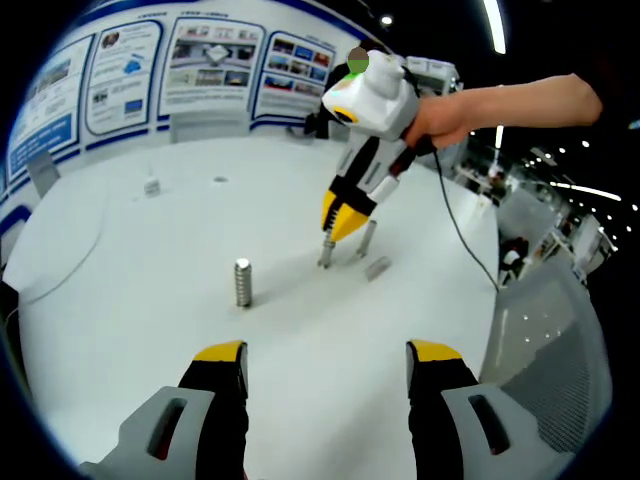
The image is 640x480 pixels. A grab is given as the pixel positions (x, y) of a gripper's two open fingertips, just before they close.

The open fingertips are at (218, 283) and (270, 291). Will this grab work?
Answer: Yes

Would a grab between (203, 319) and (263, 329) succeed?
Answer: No

